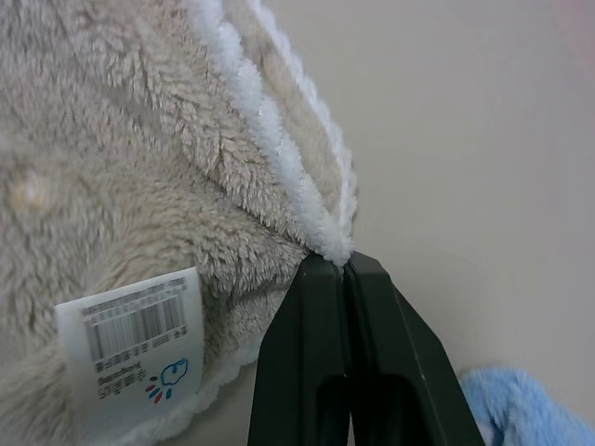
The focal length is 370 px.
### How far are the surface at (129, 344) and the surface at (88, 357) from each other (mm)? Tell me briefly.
Straight line: 7 mm.

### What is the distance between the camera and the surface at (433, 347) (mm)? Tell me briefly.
The camera is 64 mm from the surface at (433, 347).

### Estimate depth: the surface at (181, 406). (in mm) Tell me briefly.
I'd say 84 mm.

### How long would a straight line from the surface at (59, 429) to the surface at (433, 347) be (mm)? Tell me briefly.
They're about 71 mm apart.

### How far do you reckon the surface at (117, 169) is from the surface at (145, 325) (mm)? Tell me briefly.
About 34 mm, straight-line.

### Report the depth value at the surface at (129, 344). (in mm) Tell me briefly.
Close to 71 mm.

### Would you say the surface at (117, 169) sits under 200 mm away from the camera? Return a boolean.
true

